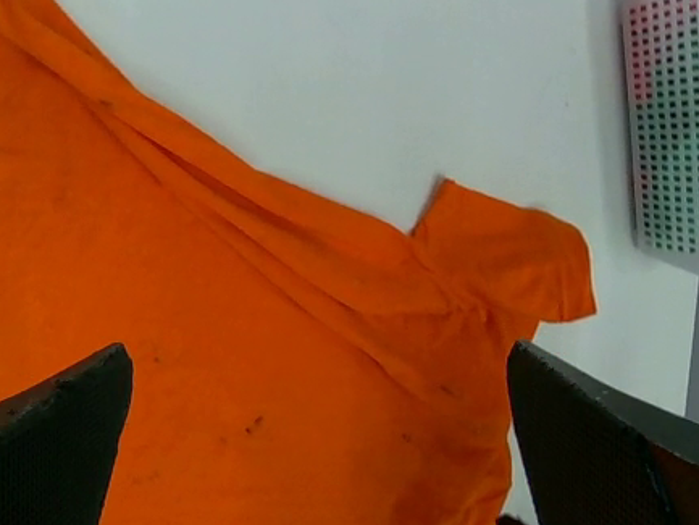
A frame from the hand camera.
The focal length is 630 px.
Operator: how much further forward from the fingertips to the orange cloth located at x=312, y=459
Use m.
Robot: 0.128 m
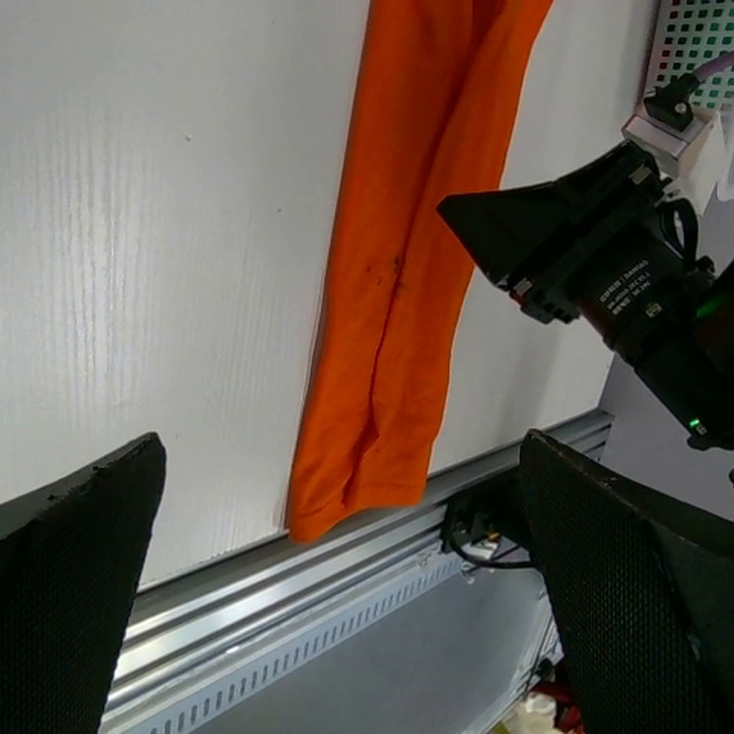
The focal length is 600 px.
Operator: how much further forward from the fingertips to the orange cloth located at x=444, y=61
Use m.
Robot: 0.309 m
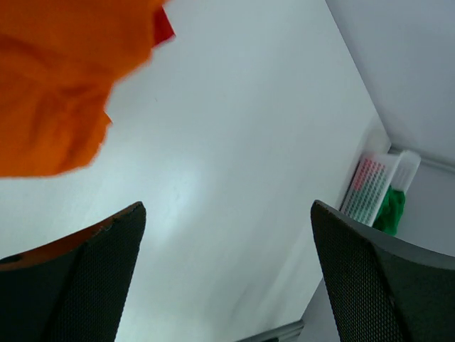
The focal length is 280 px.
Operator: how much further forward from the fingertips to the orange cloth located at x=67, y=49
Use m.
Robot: 0.090 m
